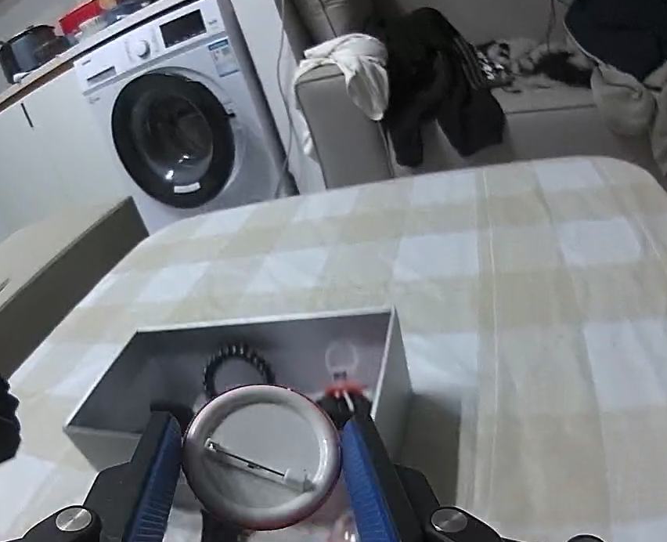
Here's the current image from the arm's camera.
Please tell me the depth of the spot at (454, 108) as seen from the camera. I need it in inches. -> around 43.5 in
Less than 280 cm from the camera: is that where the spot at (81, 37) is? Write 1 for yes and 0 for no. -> 1
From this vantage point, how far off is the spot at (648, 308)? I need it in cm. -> around 28.7 cm
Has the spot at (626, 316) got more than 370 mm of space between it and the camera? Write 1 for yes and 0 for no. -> 0
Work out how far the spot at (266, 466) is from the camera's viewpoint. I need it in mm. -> around 119 mm
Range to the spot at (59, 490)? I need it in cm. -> around 27.7 cm
